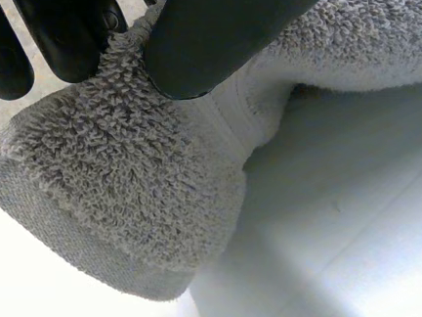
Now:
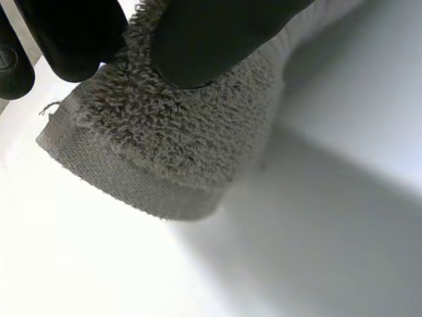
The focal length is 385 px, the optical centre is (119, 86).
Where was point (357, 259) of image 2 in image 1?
out of view
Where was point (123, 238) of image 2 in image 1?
out of view
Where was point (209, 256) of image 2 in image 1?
out of view
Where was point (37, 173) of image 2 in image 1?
[12, 290]
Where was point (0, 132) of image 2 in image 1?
out of view
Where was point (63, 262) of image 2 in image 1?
out of view
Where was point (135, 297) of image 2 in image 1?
out of view
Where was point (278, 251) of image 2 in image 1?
out of view
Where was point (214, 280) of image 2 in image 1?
out of view
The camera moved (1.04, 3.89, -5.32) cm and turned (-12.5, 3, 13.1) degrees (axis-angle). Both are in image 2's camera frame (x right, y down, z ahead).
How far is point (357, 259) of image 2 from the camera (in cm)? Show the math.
Same point in image 1: out of view, so can't triangulate
Estimated depth ≈ 19.2 cm
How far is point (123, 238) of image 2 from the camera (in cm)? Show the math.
Same point in image 1: out of view, so can't triangulate
Estimated depth ≈ 32.6 cm
